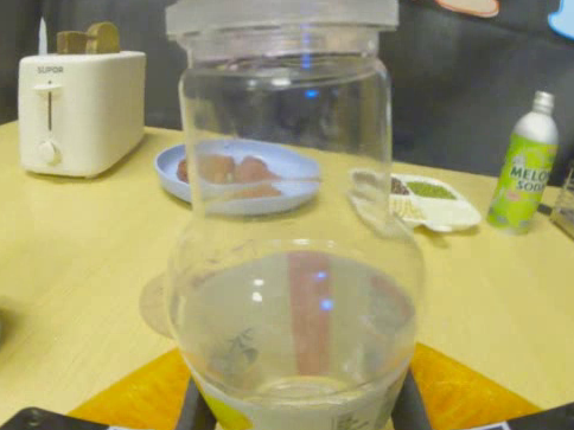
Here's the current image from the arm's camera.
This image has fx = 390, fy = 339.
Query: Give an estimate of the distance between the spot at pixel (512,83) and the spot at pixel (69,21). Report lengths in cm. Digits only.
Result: 108.2
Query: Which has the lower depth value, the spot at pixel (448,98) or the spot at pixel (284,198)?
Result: spot at pixel (284,198)
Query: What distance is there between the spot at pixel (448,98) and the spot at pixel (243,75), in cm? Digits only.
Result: 72.6
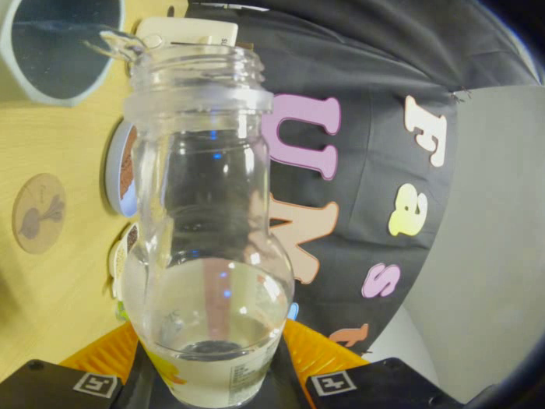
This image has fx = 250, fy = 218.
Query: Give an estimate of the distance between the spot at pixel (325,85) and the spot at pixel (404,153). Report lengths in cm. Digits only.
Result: 47.6
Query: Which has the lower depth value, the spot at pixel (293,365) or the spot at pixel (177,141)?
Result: spot at pixel (177,141)
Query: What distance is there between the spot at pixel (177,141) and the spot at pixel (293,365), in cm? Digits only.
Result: 10.5
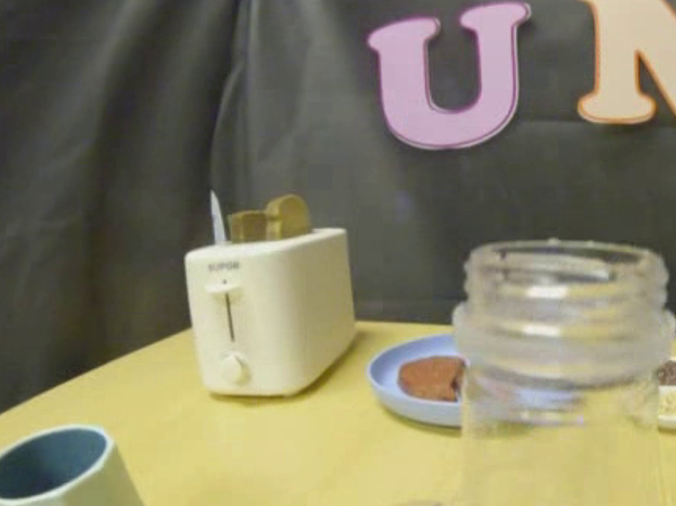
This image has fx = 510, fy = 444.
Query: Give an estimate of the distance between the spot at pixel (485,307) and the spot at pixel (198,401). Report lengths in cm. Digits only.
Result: 49.5
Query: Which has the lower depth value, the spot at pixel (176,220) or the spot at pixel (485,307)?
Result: spot at pixel (485,307)
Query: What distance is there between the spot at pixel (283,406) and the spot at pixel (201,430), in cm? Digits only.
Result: 8.5
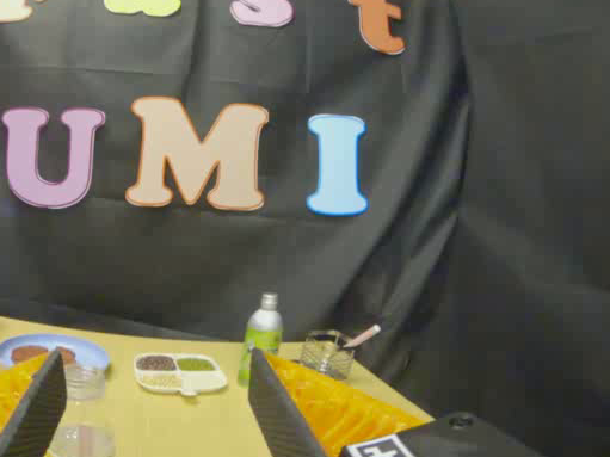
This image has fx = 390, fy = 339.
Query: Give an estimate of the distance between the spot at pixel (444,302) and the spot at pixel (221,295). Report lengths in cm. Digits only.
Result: 59.1
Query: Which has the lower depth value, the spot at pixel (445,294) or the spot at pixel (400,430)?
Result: spot at pixel (400,430)
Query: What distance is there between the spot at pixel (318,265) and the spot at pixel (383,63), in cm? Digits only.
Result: 67.2
